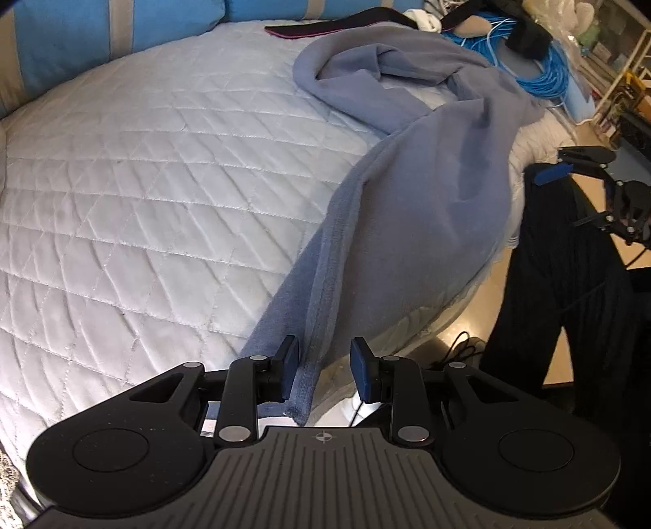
<question>Can you tell me which is farther away, the quilted bed seen at (134, 195) or the surface at (230, 50)?</question>
<answer>surface at (230, 50)</answer>
<question>From this vantage point, how far off is the grey-blue garment seen at (411, 211)? I need it in cm. Just the number.</question>
<answer>22.4</answer>
<question>the depth at the surface at (352, 483)? I need it in cm. Just the number.</question>
<answer>4.4</answer>
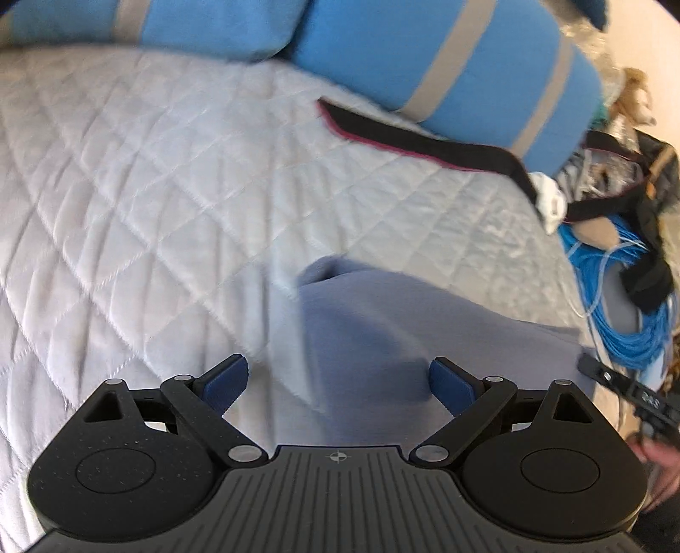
<question>Can you tell me which is farther away, the surface at (450, 138) or the folded grey-blue garment seen at (404, 323)?</question>
<answer>surface at (450, 138)</answer>
<question>From this vantage point, how far off is the quilted grey bedspread seen at (149, 192)? I need it in cm. Just the number.</question>
<answer>17.5</answer>
<question>the depth at the surface at (397, 40)? I need it in cm. Just the number.</question>
<answer>30.4</answer>
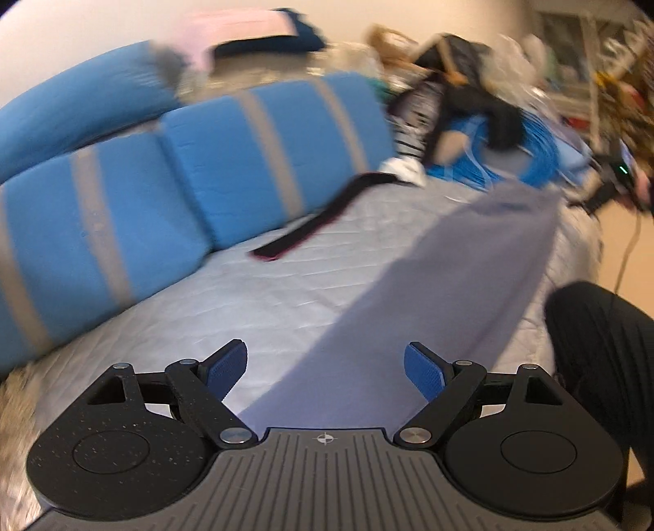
<question>Can you tell me which is farther away, the quilted bed seen at (245, 302) or the black strap seen at (319, 225)?</question>
<answer>black strap</answer>
<question>From this vantage point, how far off is the surface at (459, 49)? I need it in cm. Just the number.</question>
<answer>91.5</answer>
<question>the depth at the surface at (545, 418)? I need it in cm. Just the number.</question>
<answer>5.5</answer>
